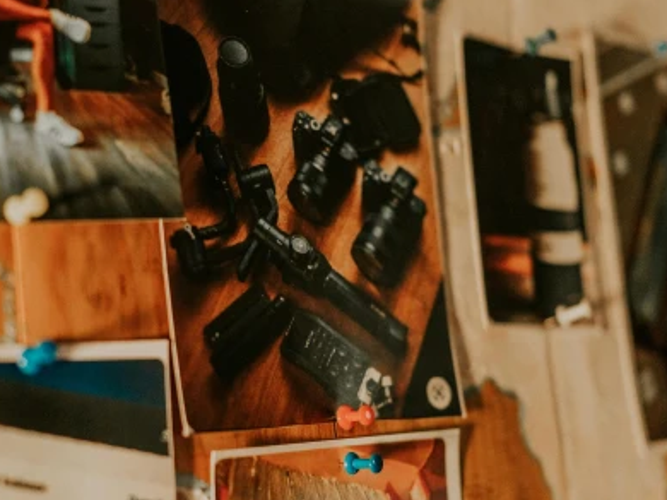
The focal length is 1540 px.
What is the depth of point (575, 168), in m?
0.58
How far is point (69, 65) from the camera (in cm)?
44.1
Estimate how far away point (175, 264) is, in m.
0.45
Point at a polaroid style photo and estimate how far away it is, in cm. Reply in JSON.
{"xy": [300, 196], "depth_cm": 48.5}
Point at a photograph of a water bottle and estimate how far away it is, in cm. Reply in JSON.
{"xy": [529, 185], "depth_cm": 56.1}
